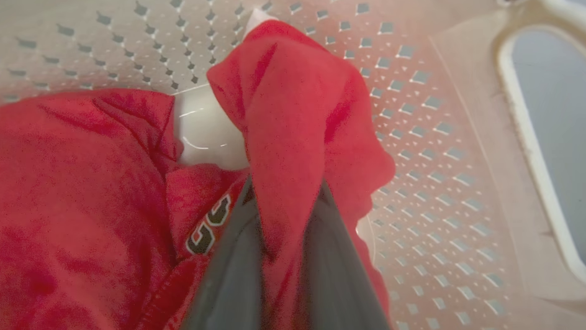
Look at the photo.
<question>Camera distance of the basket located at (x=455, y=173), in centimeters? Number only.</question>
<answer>17.3</answer>
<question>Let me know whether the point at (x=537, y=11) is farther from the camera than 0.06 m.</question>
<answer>Yes.</answer>
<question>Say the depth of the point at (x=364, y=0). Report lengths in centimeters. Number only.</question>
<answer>13.6</answer>
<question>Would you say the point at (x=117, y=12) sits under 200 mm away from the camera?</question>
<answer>Yes.</answer>
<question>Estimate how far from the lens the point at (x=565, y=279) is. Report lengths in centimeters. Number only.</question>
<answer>13.4</answer>
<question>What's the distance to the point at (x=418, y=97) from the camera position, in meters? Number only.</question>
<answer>0.169</answer>
